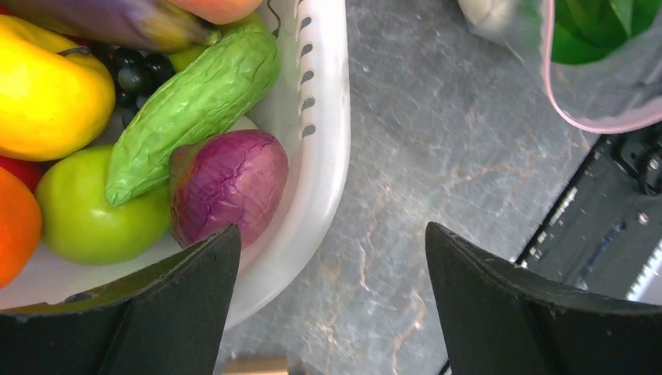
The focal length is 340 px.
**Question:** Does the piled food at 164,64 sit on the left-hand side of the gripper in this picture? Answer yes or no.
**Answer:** yes

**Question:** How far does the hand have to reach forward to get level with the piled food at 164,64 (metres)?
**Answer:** about 0.110 metres

